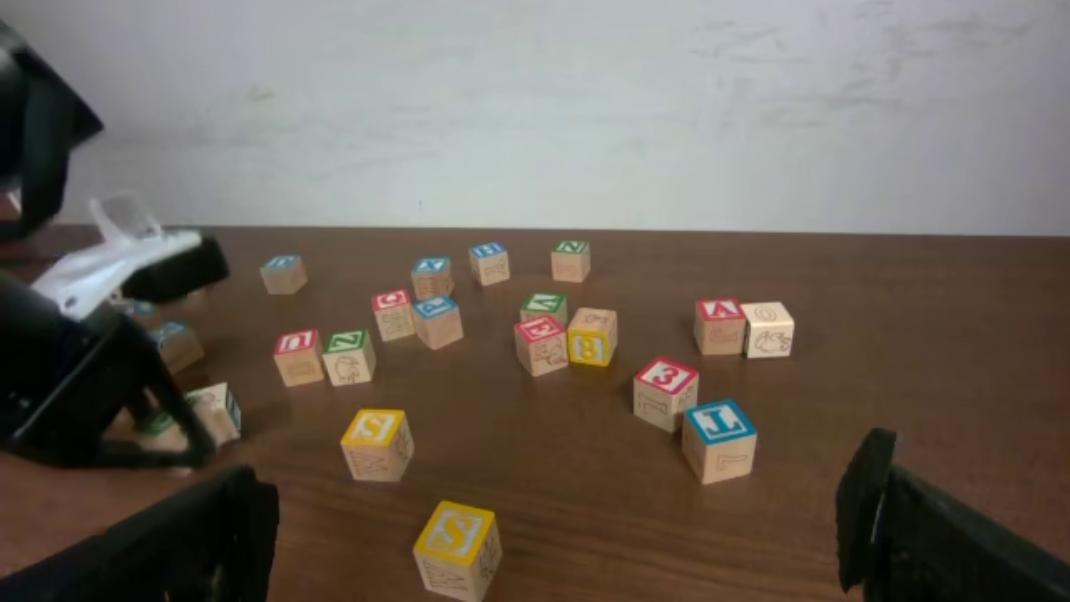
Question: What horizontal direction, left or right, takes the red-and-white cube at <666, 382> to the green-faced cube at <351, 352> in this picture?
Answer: Left

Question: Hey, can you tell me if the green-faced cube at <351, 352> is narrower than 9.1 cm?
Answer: Yep

